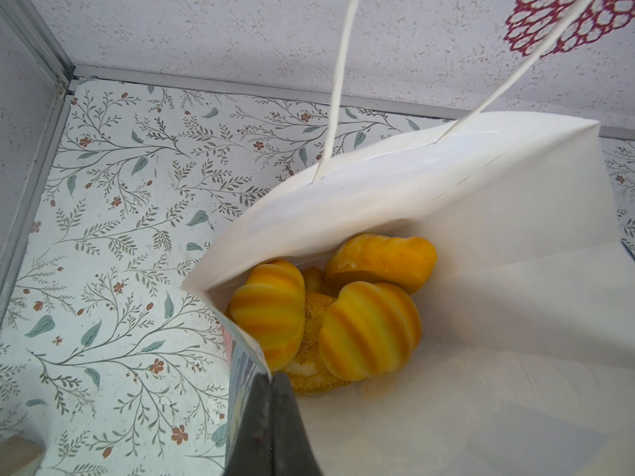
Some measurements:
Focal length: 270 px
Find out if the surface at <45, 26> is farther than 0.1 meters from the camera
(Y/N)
Y
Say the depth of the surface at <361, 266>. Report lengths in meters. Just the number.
0.228
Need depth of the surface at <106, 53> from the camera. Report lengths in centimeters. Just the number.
38.2
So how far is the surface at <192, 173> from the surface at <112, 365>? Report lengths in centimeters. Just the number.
25.8
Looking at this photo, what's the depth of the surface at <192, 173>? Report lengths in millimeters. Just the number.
372
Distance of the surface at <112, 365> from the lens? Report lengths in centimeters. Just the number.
28.7
